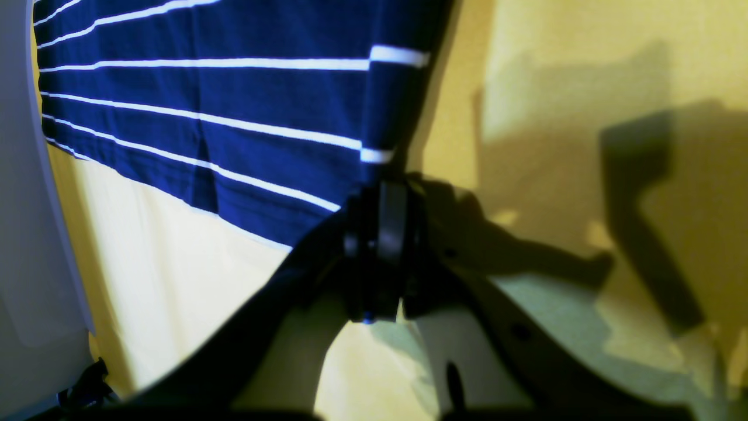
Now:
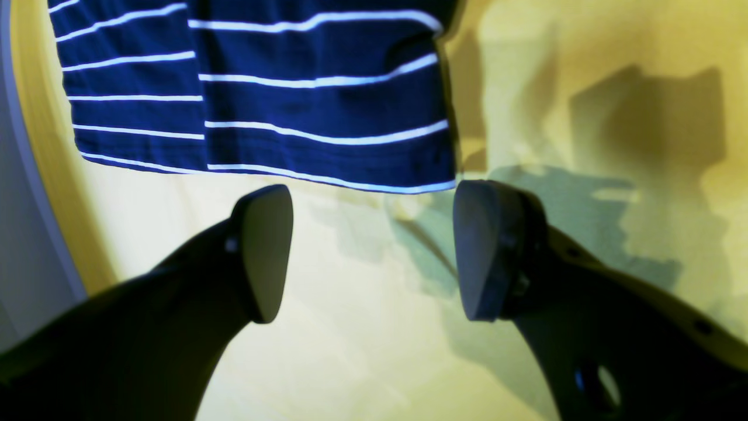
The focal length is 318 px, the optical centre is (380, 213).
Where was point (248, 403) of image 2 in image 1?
out of view
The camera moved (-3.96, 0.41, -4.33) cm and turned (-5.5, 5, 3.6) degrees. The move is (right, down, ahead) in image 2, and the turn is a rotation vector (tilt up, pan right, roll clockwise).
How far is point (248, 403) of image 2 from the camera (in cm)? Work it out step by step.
In image 1: out of view, so can't triangulate
Estimated depth ~ 36.2 cm
